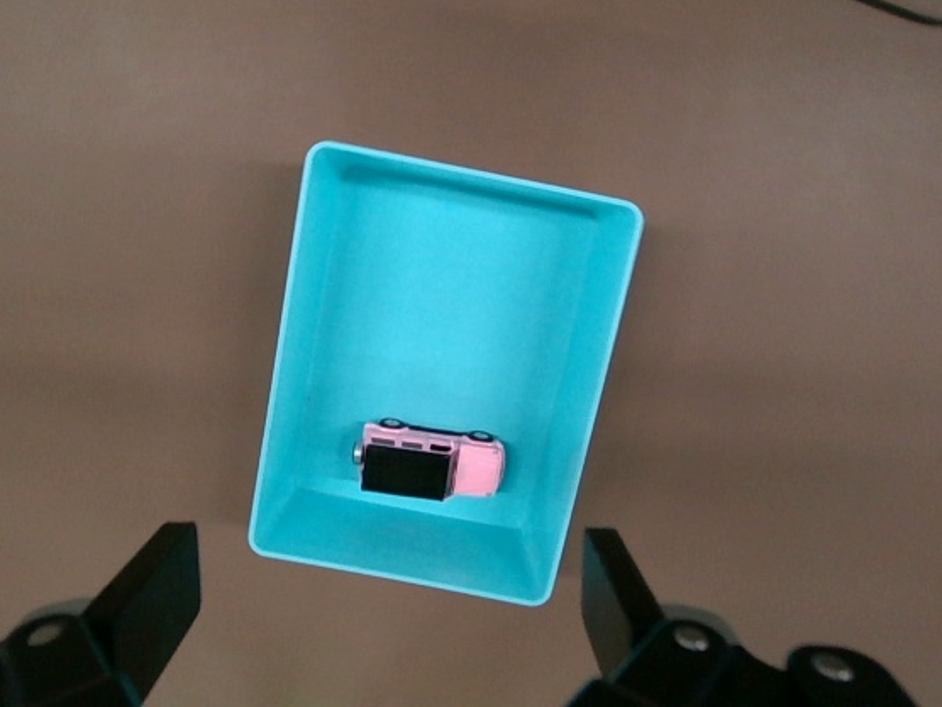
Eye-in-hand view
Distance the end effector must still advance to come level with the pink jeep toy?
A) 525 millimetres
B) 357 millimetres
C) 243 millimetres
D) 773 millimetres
B)
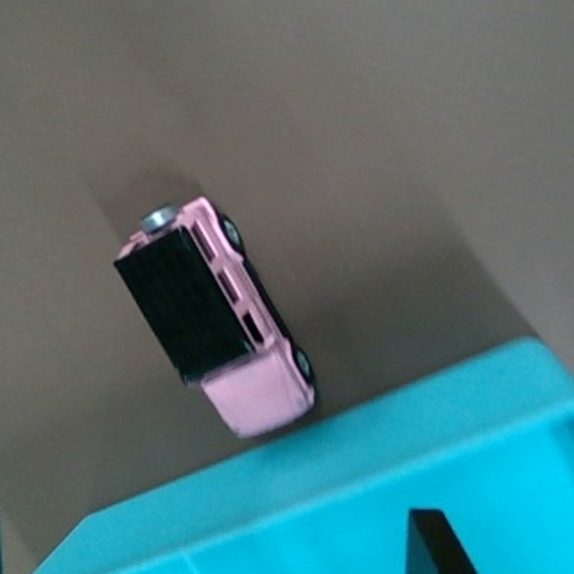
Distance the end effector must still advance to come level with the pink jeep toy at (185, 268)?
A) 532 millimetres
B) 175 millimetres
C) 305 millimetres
B)
